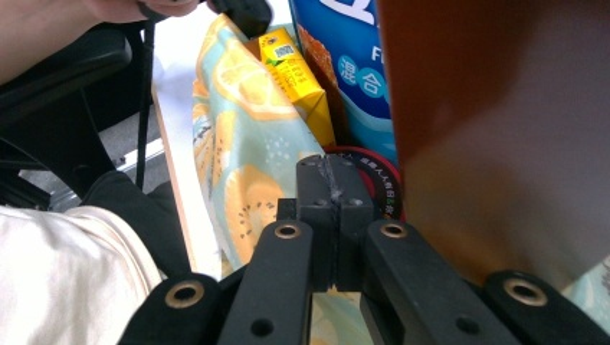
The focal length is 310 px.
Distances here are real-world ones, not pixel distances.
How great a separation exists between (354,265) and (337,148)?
0.09 meters

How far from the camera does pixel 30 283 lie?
0.643ft

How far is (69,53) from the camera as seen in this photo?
0.35m

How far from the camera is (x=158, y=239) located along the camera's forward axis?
29.5 centimetres

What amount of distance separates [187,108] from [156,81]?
0.09 metres

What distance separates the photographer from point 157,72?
1.313 feet

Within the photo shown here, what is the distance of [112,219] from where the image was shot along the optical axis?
301 mm

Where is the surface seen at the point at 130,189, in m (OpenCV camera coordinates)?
(-0.199, 0.018, 0.358)

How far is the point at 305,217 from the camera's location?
0.08 metres

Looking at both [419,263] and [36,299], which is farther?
[36,299]

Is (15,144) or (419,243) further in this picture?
(15,144)

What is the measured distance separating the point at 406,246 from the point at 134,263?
24.8 cm

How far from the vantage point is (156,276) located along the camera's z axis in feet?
0.83

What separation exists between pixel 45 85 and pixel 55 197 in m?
1.27

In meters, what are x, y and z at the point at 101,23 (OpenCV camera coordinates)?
(-0.270, -0.200, 0.414)

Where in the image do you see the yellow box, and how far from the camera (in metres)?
(295, 71), 0.163 metres

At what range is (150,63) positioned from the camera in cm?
39.4

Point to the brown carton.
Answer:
(497, 122)

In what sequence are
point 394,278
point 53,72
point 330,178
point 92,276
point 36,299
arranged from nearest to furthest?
point 394,278
point 330,178
point 36,299
point 92,276
point 53,72

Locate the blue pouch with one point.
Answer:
(346, 65)
